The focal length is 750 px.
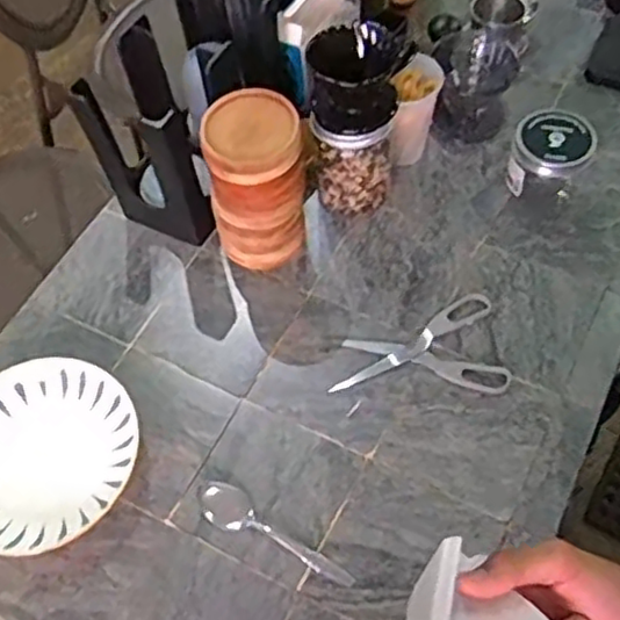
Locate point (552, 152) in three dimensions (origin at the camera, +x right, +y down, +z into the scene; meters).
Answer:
(0.277, -0.179, 0.860)

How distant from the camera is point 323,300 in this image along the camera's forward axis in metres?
0.858

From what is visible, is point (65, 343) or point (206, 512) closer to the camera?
point (206, 512)

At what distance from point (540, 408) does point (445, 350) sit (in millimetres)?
116

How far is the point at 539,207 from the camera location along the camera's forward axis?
2.972 feet

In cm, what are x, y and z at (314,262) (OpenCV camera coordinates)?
(0.5, -5.5, 88.2)

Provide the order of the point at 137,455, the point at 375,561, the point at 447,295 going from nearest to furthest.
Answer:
the point at 375,561
the point at 137,455
the point at 447,295

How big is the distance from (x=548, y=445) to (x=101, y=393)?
46.9 centimetres

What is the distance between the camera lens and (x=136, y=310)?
34.23 inches

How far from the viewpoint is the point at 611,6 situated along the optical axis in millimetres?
1114

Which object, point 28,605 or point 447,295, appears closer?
point 28,605

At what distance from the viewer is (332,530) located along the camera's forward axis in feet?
2.349

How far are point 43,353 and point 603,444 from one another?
1.383 m

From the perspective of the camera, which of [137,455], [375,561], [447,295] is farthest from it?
[447,295]

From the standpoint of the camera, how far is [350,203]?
2.967 ft

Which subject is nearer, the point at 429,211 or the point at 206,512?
the point at 206,512

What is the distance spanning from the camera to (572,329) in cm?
83.2

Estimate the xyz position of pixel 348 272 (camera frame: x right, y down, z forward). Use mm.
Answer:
(46, -44, 880)

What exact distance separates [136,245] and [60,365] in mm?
187

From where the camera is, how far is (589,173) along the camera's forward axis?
941mm

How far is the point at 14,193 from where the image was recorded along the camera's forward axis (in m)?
1.586

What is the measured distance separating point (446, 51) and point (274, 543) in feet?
2.178

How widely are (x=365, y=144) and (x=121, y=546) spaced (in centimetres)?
49.8
